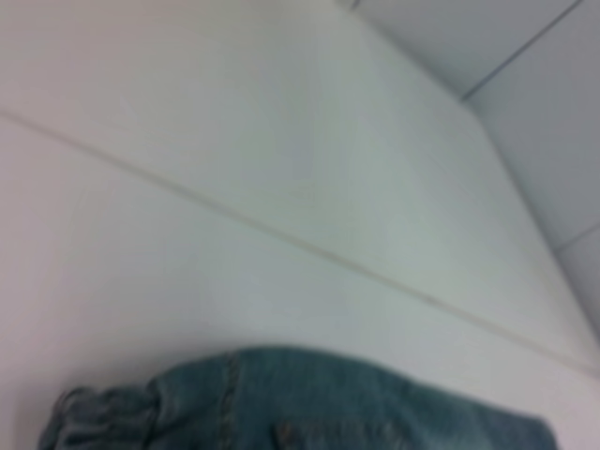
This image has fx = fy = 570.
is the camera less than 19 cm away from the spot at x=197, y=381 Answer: no
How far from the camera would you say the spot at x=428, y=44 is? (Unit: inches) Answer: 40.5
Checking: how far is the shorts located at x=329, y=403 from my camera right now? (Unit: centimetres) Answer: 33.4
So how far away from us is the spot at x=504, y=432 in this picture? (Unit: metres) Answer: 0.483
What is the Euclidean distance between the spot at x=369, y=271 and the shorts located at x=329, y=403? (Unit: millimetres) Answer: 178
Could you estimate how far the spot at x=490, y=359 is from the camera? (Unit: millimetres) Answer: 559
